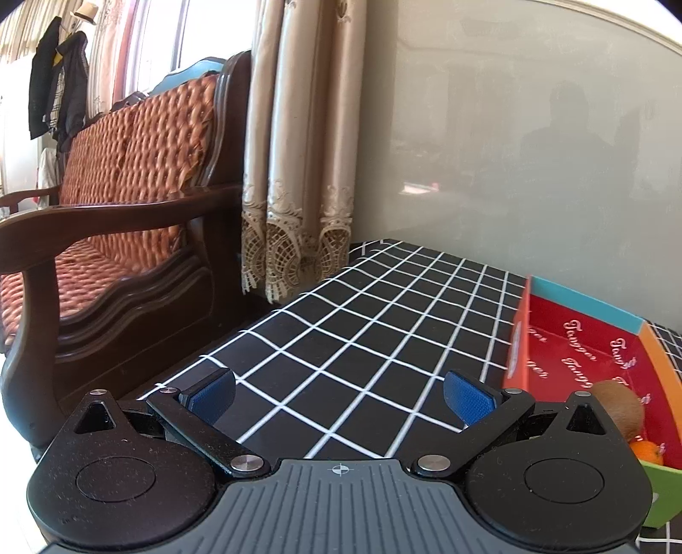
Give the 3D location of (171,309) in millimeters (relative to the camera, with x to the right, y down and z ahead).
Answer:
(-341, 30, 576)

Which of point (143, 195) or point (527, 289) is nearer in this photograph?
point (527, 289)

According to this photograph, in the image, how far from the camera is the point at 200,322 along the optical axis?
65.1 centimetres

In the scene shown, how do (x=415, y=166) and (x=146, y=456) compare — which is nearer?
(x=146, y=456)

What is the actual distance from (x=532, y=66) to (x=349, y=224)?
475 millimetres

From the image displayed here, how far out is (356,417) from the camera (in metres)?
0.198

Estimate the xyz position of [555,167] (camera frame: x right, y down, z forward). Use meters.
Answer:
(0.368, -0.218, 0.422)

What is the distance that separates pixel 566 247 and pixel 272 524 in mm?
595

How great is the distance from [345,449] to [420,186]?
1.682 feet

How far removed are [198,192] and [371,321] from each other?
17.74 inches

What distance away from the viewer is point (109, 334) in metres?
0.466

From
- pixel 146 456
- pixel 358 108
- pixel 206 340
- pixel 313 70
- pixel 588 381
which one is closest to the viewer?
pixel 146 456

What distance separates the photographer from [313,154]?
1.783 ft

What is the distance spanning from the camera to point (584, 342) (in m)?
0.287

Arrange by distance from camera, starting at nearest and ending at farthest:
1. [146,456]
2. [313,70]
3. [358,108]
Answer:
[146,456]
[313,70]
[358,108]

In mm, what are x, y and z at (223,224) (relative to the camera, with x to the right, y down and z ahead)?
(-245, -146, 621)

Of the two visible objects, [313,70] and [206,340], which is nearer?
[313,70]

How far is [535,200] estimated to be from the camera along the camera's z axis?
0.463 metres

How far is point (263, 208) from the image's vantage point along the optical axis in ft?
1.817

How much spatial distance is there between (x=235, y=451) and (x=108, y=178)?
119.1 centimetres

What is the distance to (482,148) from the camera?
0.480m

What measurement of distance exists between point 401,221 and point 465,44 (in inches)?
15.18

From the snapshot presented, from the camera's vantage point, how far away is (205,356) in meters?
0.235
